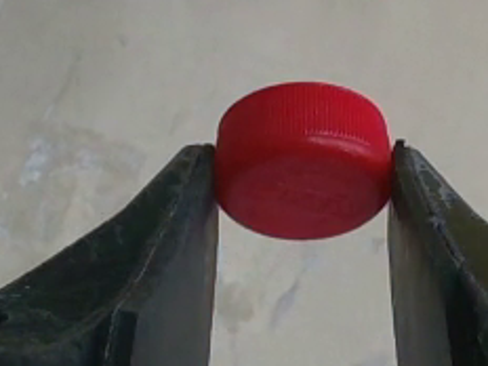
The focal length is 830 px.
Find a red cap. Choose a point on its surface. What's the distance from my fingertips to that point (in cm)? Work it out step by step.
Where the fingertips would meet: at (303, 165), depth ≈ 14.9 cm
Red cap: at (301, 148), depth ≈ 13.3 cm
Ahead = object depth - fingertip depth = 13.3 - 14.9 = -1.6 cm
Right of the fingertips ≈ 0.0 cm
Down from the fingertips ≈ -0.5 cm
Straight-line distance = √(ahead² + right² + down²) = √((-1.6)² + 0.0² + (-0.5)²) = 1.7 cm
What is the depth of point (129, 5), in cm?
50.7
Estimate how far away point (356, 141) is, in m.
0.136
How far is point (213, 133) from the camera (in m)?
0.559
